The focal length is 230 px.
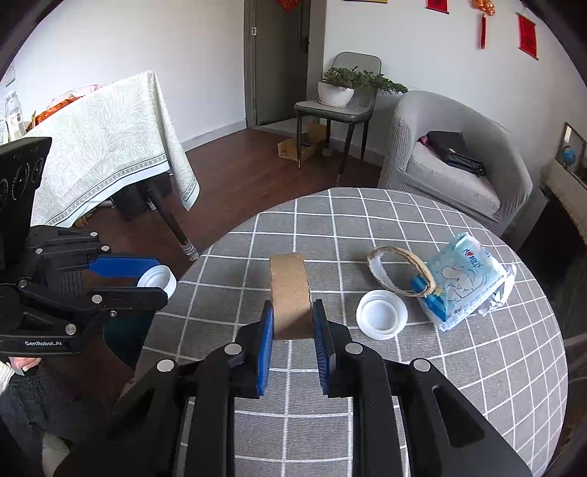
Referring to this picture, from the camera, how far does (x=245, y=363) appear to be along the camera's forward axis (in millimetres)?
76

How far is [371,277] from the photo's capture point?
0.191 m

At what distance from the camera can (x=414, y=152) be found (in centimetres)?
83.7

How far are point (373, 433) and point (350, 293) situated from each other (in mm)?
141

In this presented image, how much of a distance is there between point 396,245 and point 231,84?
7.398 feet

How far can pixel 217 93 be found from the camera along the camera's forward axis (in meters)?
1.648

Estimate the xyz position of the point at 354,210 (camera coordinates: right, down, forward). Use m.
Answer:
(0.071, -0.043, 0.252)

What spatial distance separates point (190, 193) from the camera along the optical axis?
23.43 inches

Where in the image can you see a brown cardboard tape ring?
[292, 294]

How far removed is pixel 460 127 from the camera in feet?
2.972

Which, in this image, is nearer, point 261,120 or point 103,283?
point 103,283

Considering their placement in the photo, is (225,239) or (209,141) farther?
(209,141)

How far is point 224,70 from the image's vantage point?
60.50 inches

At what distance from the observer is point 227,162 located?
4.949 feet

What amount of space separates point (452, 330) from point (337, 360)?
0.145m

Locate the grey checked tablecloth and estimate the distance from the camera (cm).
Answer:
(449,354), 13.5 cm

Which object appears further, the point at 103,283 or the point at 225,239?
the point at 103,283

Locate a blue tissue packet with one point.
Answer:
(464, 281)

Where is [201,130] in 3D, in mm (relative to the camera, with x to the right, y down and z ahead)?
(-849, -1084, 1775)

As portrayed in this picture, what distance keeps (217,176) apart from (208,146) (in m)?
0.666
